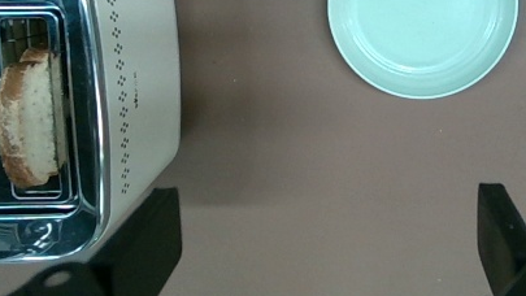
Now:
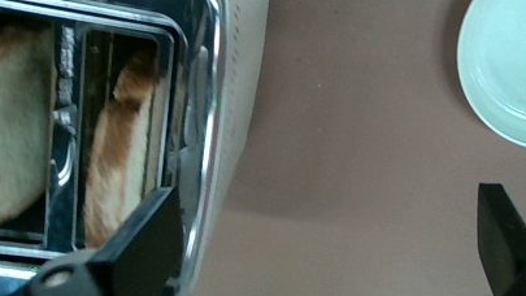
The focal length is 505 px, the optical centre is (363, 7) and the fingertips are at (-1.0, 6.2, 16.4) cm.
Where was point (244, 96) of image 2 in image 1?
[158, 83]
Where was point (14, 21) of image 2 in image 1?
out of view
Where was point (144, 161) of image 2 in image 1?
[50, 108]
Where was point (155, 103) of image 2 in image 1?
[52, 65]
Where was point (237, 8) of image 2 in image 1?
out of view
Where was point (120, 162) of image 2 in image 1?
[17, 96]
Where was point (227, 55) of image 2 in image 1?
[101, 26]
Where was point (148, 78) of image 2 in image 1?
[46, 50]
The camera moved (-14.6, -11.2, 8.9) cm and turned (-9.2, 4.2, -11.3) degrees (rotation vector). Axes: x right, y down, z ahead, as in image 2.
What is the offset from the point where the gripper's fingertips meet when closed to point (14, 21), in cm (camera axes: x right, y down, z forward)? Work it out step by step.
Same point in image 1: out of view, so can't triangulate
Depth by eye ≈ 25.7 cm
Right of the camera ≈ -18.0 cm
Down from the camera ≈ 0.7 cm
Offset = (right, down, depth) − fingertips = (-18.0, 0.7, 25.7) − (-1.0, 6.2, 16.4) = (-17.0, -5.5, 9.3) cm
Between the fingers? no
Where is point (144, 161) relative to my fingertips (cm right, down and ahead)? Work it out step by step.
Same point in image 1: (50, 108)
Lens distortion: small
Corrected for the turn = (50, 108) rotated by (9.2, -4.2, 11.3) degrees = (-7, -40)
Disparity in y = -40 − 161 = -201 px
Pixels from centre = -40 − 7 = -47 px
Depth = (focal length × move down − pixels from centre × move ahead) / disparity = (505 × (-11.2) − (-47) × 8.9) / (-201) = (-5656 − (-418.3)) / (-201) = -5237.7 / (-201) = 26.1 cm
Right of the camera ≈ -11.4 cm
Down from the camera ≈ 8.1 cm
Offset = (right, down, depth) − fingertips = (-11.4, 8.1, 26.1) − (-1.0, 6.2, 16.4) = (-10.4, 1.9, 9.7) cm
Between the fingers? no
